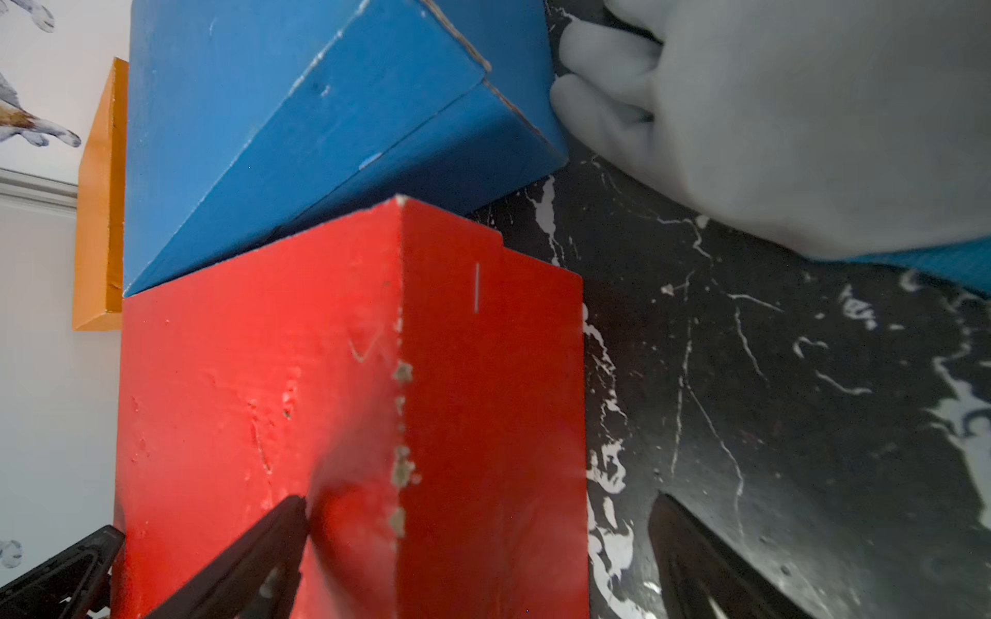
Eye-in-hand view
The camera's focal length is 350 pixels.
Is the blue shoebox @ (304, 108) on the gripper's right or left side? left
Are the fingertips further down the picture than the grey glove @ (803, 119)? yes
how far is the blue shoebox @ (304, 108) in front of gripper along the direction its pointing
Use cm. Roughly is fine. 7 cm
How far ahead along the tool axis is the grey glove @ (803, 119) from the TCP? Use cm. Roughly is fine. 6 cm
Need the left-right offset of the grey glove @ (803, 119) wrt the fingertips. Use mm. 98 mm right
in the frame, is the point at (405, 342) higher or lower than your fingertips higher
